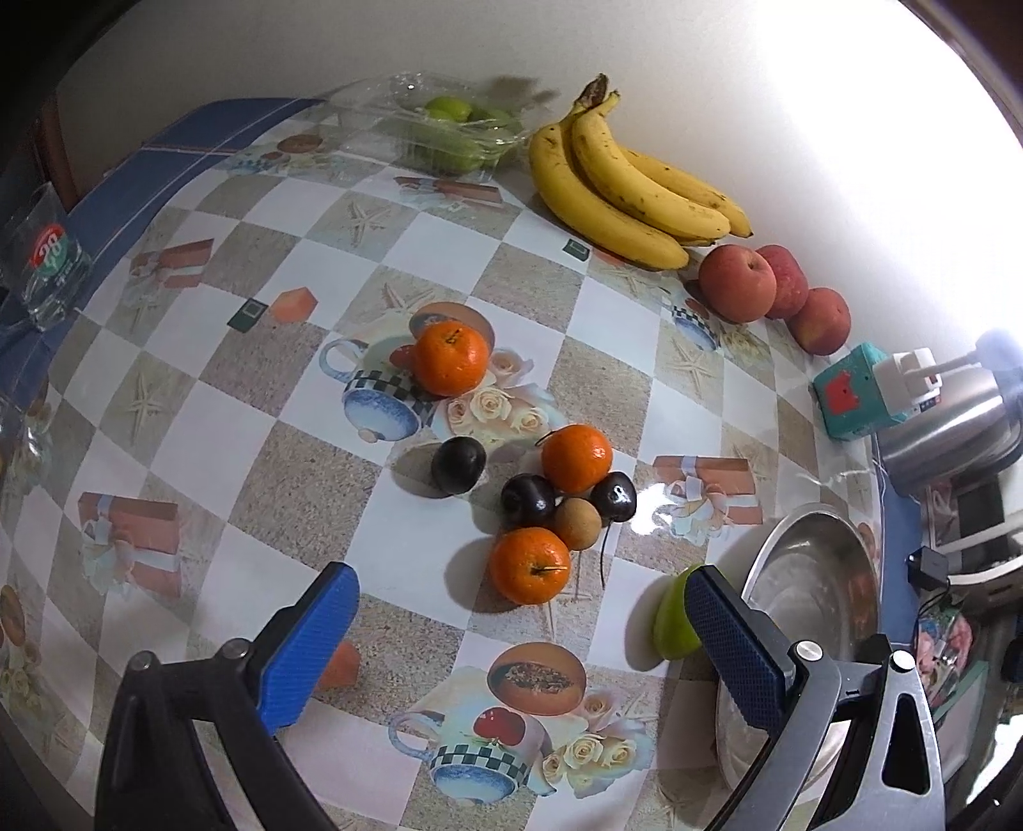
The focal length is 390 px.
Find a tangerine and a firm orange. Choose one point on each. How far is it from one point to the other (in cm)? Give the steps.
Tangerine: pixel (449, 353), depth ≈ 18.5 cm
Firm orange: pixel (577, 451), depth ≈ 18.6 cm
Offset across the image ≈ 7.8 cm
Depth offset = 18.6 − 18.5 = 0.1 cm
Straight-line distance = √(offset across the image² + depth offset²) = √(7.8² + 0.1²) = 7.8 cm
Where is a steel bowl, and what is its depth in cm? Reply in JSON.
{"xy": [811, 575], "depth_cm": 24.6}
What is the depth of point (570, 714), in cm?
17.2
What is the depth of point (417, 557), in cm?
18.0
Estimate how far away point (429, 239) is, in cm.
24.4
